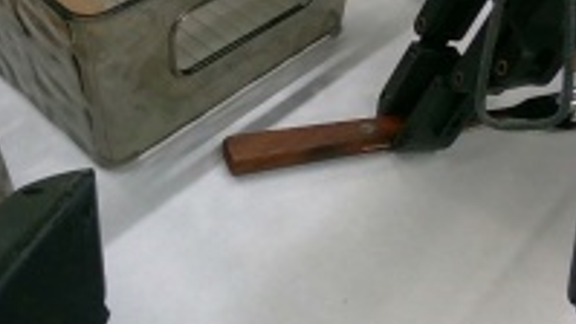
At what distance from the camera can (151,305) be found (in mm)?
218

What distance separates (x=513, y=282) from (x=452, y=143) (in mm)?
71

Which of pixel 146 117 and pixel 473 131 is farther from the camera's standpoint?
pixel 473 131

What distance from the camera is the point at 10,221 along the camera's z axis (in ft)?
0.26

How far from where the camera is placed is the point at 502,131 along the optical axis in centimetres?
28.8

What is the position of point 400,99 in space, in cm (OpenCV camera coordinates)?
(4.8, -2.6, 26.7)

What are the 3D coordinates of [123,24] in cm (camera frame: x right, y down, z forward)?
(-5.4, -4.5, 20.7)

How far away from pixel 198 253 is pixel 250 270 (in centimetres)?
2.1

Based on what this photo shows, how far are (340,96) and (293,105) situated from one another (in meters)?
0.02

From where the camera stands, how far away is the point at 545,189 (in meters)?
0.27

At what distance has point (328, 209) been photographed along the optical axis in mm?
251

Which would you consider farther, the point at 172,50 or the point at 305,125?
the point at 305,125

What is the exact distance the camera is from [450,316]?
0.23 metres

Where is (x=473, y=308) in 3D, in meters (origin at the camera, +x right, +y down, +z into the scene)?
(0.067, 0.053, 0.228)

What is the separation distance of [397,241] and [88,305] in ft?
0.55

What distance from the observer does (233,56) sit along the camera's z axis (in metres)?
0.27

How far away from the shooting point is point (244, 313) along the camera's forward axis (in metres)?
0.22

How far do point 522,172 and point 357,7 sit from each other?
0.425 feet

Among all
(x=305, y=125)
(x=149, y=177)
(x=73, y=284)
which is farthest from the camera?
(x=305, y=125)

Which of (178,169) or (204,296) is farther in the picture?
(178,169)

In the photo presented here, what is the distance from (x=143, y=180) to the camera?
25.3cm

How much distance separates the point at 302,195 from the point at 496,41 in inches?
3.71

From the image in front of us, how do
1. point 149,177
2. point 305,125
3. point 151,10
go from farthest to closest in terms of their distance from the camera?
point 305,125
point 149,177
point 151,10
